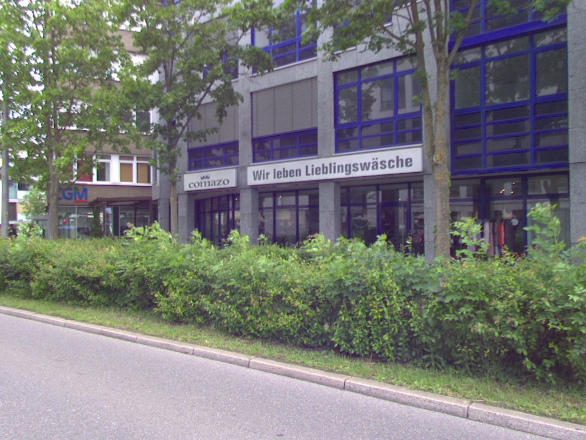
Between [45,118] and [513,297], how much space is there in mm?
20140

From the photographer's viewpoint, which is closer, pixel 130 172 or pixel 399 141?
pixel 399 141

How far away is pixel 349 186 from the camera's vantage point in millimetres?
19933

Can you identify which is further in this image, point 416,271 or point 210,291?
point 210,291

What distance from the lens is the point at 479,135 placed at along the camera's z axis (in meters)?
15.1

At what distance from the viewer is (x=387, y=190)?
1961 centimetres

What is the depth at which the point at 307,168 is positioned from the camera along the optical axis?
17670mm

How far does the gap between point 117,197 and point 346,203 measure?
17.5 meters

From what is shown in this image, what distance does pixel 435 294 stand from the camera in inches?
206

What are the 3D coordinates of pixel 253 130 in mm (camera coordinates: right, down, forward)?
(-1562, -3405, 19402)

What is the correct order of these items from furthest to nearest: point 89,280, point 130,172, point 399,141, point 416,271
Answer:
point 130,172
point 399,141
point 89,280
point 416,271

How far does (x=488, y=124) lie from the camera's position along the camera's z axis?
15.1 m

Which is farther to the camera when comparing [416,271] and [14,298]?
[14,298]

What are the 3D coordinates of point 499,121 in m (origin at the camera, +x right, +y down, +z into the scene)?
(5.84, -2.72, 14.84)

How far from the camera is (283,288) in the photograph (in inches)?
242

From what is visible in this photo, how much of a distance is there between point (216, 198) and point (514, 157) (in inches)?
587

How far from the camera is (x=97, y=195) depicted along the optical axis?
30595 millimetres

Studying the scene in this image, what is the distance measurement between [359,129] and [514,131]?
4.61 m

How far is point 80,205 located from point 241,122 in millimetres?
15527

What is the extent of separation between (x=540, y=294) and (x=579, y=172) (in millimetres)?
10046

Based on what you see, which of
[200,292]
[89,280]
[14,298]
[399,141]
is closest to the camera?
[200,292]

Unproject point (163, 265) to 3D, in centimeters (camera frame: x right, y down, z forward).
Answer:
(-203, 69, 764)

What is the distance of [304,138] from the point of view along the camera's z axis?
1812cm
